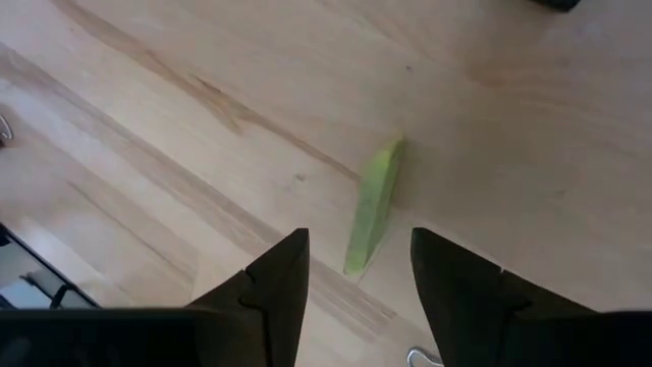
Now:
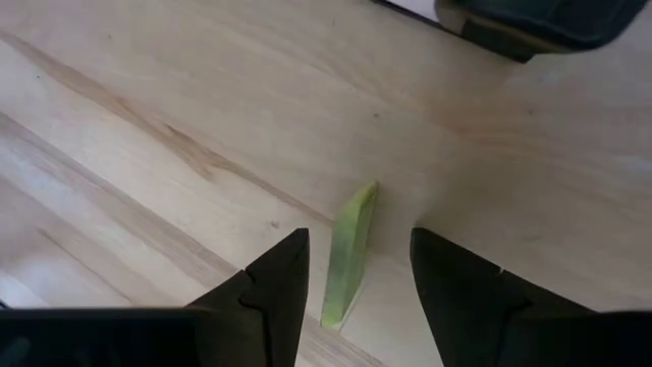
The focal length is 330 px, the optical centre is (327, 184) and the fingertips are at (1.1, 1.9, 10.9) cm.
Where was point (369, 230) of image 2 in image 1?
[394, 186]
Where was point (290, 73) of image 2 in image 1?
[322, 24]
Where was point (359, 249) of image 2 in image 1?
[383, 203]
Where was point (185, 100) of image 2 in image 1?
[216, 52]
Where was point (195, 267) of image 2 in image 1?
[219, 219]
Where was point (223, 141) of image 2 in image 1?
[253, 93]
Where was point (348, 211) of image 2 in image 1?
[375, 166]
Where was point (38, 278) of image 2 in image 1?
[68, 230]
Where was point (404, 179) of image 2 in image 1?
[432, 134]
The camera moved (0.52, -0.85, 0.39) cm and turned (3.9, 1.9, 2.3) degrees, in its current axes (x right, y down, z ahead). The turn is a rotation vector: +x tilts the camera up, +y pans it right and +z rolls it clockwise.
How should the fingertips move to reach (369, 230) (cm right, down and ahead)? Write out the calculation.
In image 1: (394, 186)
Lens distortion: small
Corrected for the turn = (394, 186) rotated by (-3.9, -1.9, -2.3) degrees = (383, 206)
Parallax in y = 206 − 230 = -24 px
Pixels from centre = 206 − 184 = 22 px
Depth = (focal length × move down − pixels from centre × move ahead) / parallax = (330 × (-0.85) − 22 × 0.39) / (-24) = (-280.5 − 8.58) / (-24) = -289.08 / (-24) = 12.0 cm
Right of the camera = (x − centre x) × depth / focal length = (369 − 327) × 12.0 / 330 = 1.5 cm
Down from the camera = (y − centre y) × depth / focal length = (230 − 184) × 12.0 / 330 = 1.7 cm
Offset = (right, down, depth) − fingertips = (1.5, 1.7, 12.0) − (1.1, 1.9, 10.9) = (0.4, -0.2, 1.1) cm
Between the fingers? maybe
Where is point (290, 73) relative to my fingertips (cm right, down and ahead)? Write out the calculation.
In image 1: (322, 24)
Lens distortion: small
Corrected for the turn = (322, 24) rotated by (-3.9, -1.9, -2.3) degrees = (306, 51)
Parallax in y = 51 − 73 = -22 px
Pixels from centre = 51 − 184 = -133 px
Depth = (focal length × move down − pixels from centre × move ahead) / parallax = (330 × (-0.85) − (-133) × 0.39) / (-22) = (-280.5 − (-51.87)) / (-22) = -228.63 / (-22) = 10.4 cm
Right of the camera = (x − centre x) × depth / focal length = (290 − 327) × 10.4 / 330 = -1.2 cm
Down from the camera = (y − centre y) × depth / focal length = (73 − 184) × 10.4 / 330 = -3.5 cm
Offset = (right, down, depth) − fingertips = (-1.2, -3.5, 10.4) − (1.1, 1.9, 10.9) = (-2.3, -5.4, -0.5) cm
Between the fingers? no
